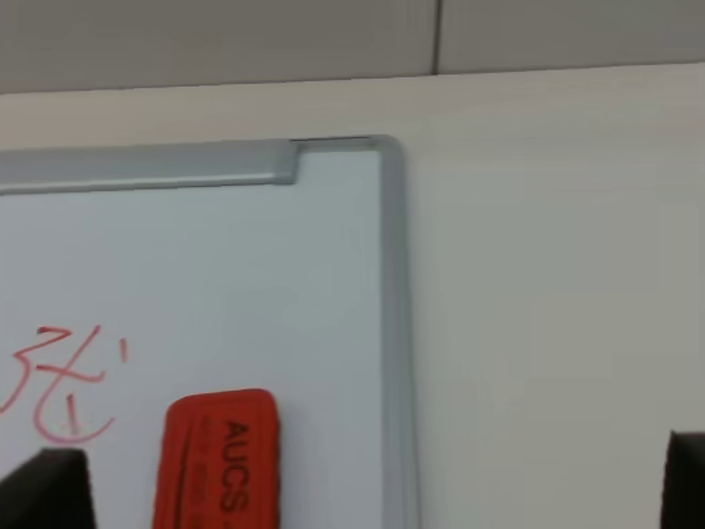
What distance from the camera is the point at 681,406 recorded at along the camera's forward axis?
426mm

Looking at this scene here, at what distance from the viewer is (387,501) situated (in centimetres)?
39.6

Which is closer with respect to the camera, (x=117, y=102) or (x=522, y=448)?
(x=522, y=448)

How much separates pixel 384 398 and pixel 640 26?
15.08 inches

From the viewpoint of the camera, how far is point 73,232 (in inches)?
21.82

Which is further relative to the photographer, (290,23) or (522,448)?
(290,23)

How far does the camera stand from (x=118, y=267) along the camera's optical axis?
0.527 meters

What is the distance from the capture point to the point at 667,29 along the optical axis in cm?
64.0

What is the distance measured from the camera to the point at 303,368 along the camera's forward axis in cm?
45.8

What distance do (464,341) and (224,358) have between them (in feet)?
0.453

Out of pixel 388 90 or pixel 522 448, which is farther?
pixel 388 90

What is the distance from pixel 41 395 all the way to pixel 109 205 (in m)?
0.160

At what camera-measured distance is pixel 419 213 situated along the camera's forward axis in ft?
1.798

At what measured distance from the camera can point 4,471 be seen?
0.428m

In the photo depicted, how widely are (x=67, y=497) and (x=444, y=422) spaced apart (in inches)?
13.34

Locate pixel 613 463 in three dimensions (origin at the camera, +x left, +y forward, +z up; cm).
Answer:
(-12.9, 40.6, -9.8)

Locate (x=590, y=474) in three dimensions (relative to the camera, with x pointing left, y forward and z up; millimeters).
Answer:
(-117, 402, -103)

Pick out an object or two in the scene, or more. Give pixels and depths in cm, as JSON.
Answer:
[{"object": "eraser", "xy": [217, 491], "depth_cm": 38.2}, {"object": "scribble", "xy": [57, 380], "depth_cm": 46.7}]
